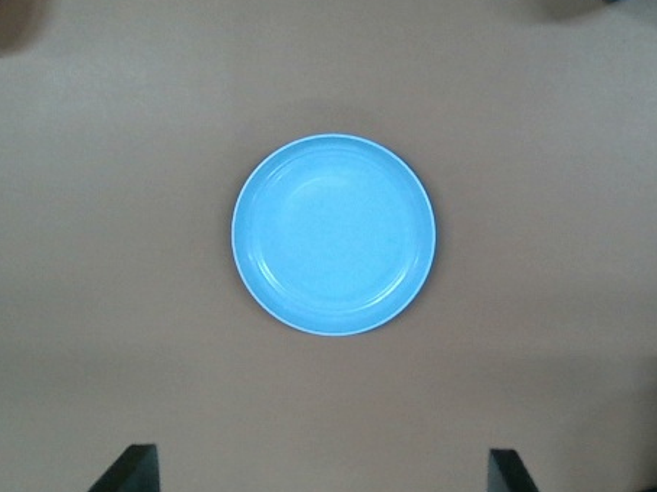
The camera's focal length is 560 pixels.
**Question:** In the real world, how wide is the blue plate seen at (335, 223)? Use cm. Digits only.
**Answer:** 20.1

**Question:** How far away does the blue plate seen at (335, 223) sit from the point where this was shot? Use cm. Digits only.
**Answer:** 56.4

